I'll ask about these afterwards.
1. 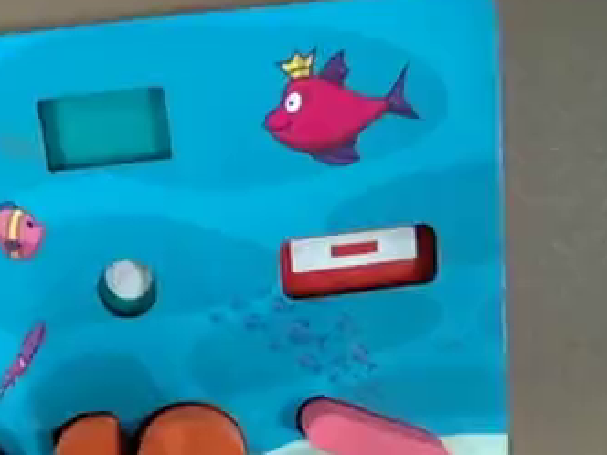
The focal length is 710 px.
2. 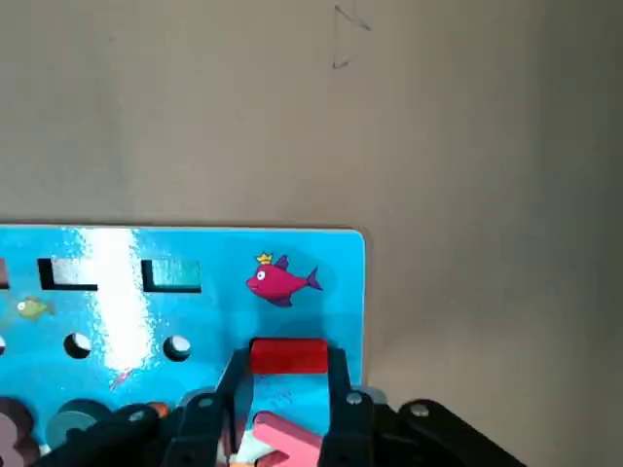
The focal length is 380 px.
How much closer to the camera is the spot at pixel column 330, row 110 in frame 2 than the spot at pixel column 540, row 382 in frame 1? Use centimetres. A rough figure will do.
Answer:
2 centimetres.
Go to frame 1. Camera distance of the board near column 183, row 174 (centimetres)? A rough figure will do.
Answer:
15 centimetres.
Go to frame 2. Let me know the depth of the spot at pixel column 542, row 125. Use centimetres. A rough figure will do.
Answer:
15 centimetres.
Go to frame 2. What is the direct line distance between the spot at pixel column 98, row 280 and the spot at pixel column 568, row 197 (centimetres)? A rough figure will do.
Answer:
20 centimetres.
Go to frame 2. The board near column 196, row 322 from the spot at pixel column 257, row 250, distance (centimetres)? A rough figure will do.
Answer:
4 centimetres.
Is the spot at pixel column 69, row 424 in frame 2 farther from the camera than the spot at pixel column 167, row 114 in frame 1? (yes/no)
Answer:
Yes.
